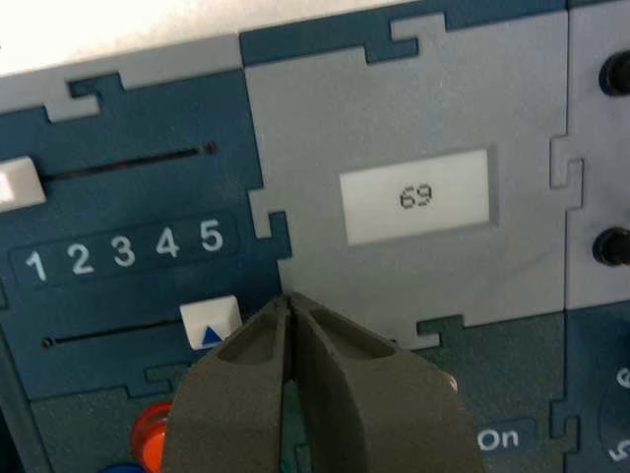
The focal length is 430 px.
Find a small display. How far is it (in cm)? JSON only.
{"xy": [414, 197], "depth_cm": 14.1}
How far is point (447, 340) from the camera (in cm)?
15.3
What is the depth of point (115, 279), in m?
0.145
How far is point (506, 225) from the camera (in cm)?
14.3
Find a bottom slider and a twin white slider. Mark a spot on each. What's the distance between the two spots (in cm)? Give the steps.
Bottom slider: pixel (211, 324), depth ~ 14.6 cm
Twin white slider: pixel (2, 185), depth ~ 12.1 cm
Gap across the image ~ 7.2 cm
Depth gap = 14.6 - 12.1 = 2.5 cm
Straight-line distance = sqrt(gap across the image**2 + depth gap**2) = sqrt(7.2**2 + 2.5**2) = 7.6 cm
